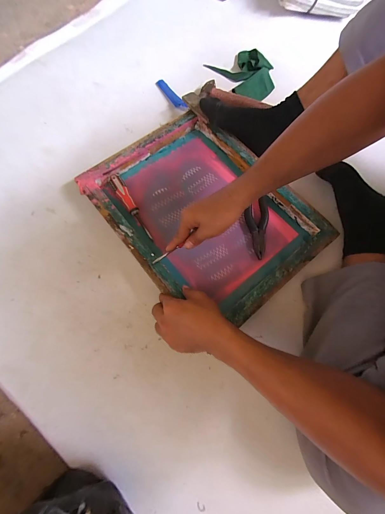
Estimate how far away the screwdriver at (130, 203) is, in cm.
50.9
